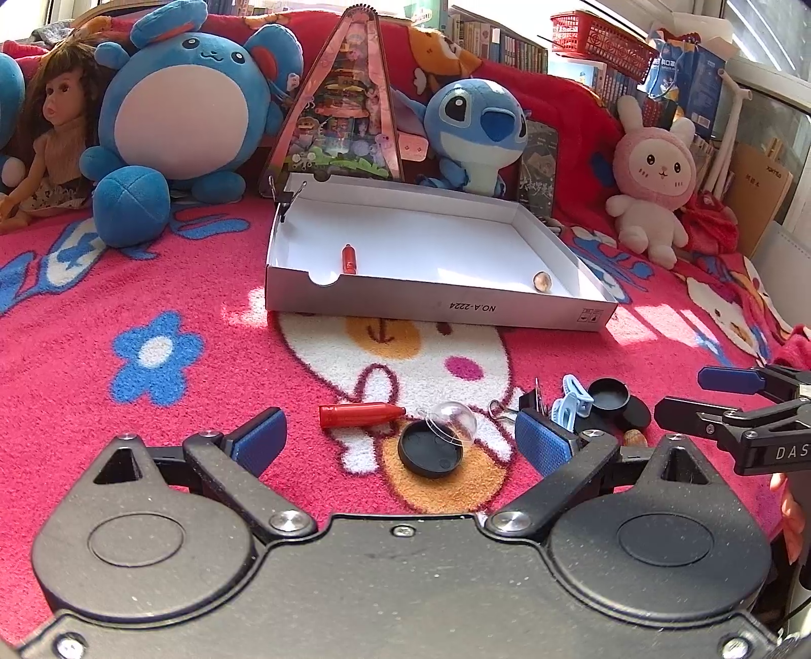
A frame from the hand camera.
**Question:** Relative to the black disc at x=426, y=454, which way is the red basket at x=581, y=35 in the photo: right or left?
**Answer:** right

**Question:** relative to the red basket at x=581, y=35, is the black disc down or up in the photo
**Answer:** down

**Question:** If someone dragged the black disc to the red basket at x=581, y=35, would that drag bring the object closer to the camera or farther from it?
**Answer:** farther

**Question:** Is the black disc wider than 1.7 centimeters across?
**Answer:** yes

